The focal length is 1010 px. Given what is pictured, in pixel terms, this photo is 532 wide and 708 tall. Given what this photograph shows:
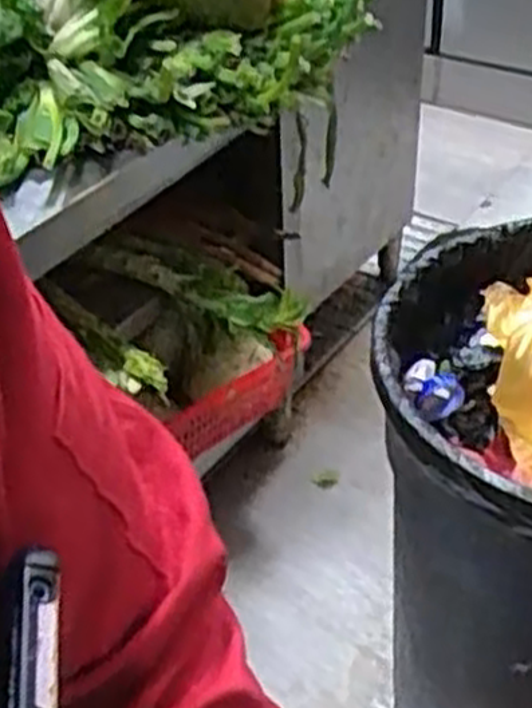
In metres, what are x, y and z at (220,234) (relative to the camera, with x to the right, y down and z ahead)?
(-0.073, -0.191, 1.613)

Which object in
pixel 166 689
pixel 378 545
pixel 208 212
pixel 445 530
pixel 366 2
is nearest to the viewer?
pixel 166 689

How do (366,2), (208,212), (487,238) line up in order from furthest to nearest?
(208,212) > (366,2) > (487,238)

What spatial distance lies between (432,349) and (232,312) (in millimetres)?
427

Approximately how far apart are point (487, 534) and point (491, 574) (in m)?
0.061

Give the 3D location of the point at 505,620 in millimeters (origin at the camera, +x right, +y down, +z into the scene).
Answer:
(237, 263, 1036)

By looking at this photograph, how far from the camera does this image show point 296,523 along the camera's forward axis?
76.19 inches

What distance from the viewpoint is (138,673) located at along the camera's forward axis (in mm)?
373

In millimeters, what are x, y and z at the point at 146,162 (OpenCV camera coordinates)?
(-154, -247, 1291)

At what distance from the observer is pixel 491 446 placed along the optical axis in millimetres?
1075

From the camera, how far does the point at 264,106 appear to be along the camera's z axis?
4.329ft

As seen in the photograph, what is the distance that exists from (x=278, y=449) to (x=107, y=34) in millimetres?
970

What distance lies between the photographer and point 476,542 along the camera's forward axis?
996 millimetres

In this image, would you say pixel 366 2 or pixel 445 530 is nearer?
pixel 445 530

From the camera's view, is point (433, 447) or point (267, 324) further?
point (267, 324)

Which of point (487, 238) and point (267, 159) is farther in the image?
point (267, 159)

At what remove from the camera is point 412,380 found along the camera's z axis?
1.121 metres

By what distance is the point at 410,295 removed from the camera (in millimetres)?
1191

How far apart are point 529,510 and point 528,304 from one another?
0.280 m

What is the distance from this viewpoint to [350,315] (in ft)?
7.896

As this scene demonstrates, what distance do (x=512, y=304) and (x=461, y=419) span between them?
14.0cm

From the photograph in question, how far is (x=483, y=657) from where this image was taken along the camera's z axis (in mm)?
1072

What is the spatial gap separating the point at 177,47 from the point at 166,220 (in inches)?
17.19
